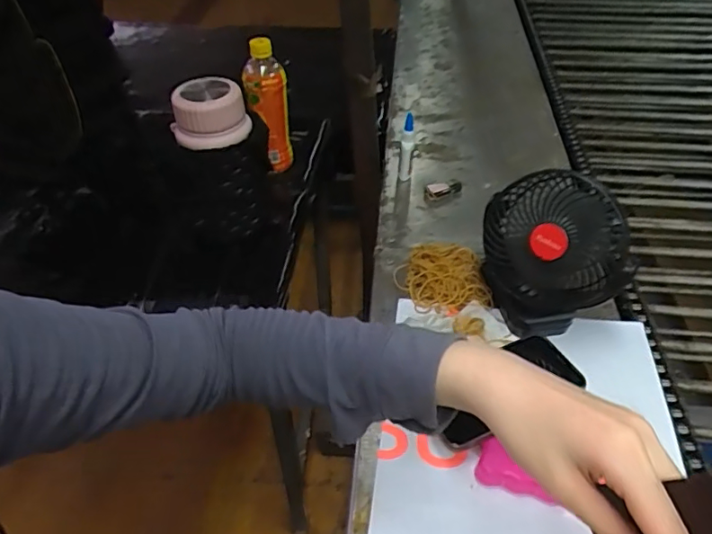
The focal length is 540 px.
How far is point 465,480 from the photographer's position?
50.7cm

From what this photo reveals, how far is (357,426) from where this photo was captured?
38.2 centimetres

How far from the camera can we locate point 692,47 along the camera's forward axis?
4.072 ft

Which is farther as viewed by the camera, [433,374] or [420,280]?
[420,280]

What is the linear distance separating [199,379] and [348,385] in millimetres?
107

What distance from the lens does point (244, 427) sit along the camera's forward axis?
1.277 m

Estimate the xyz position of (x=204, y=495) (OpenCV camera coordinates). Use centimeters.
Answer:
(-33.2, 50.2, 118.6)

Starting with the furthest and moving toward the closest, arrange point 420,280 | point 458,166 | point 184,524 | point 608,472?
1. point 184,524
2. point 458,166
3. point 420,280
4. point 608,472

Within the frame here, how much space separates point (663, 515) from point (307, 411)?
91.6 cm

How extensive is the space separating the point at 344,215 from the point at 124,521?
0.985m

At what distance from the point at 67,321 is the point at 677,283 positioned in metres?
0.715

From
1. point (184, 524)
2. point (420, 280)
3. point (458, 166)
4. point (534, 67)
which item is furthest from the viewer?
point (184, 524)

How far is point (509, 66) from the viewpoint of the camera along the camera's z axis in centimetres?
104.3

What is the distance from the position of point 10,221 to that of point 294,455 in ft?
1.981

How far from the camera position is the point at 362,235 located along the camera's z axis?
1.691m

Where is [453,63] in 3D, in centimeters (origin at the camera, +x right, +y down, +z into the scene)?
(19.4, -40.5, 107.5)

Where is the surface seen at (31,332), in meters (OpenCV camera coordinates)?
(-0.168, 0.034, 0.279)

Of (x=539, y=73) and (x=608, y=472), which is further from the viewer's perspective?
(x=539, y=73)

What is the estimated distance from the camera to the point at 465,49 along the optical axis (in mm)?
1093

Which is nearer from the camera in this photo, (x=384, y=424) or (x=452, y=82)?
(x=384, y=424)

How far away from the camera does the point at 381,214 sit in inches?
31.03

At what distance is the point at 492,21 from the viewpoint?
1.117m

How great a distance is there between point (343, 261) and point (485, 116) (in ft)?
2.757
